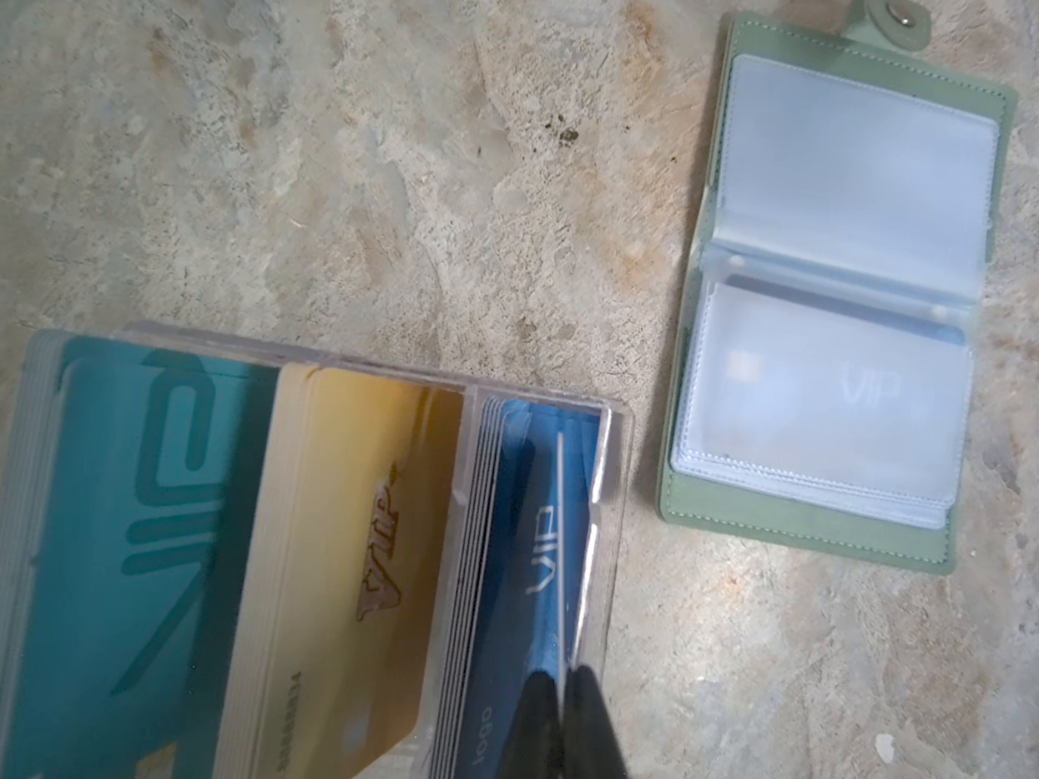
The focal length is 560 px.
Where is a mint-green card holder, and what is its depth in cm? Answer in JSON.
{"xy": [982, 204], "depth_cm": 19.1}
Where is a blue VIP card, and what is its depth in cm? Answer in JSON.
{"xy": [556, 538], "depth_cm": 14.4}
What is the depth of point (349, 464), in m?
0.12
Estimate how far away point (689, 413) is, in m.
0.17
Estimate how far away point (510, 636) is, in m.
0.13
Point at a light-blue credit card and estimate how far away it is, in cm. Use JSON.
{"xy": [825, 392], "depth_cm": 17.8}
